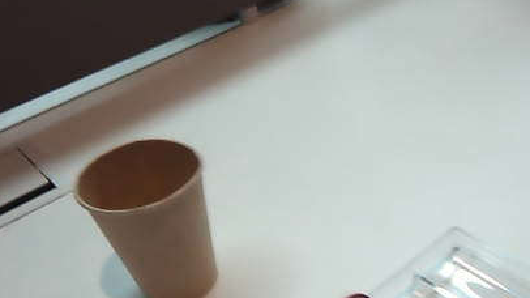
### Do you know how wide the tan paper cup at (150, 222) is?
6.6 centimetres

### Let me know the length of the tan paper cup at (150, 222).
Roughly 10.9 centimetres.

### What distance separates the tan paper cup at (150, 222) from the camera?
I'd estimate 33.7 centimetres.

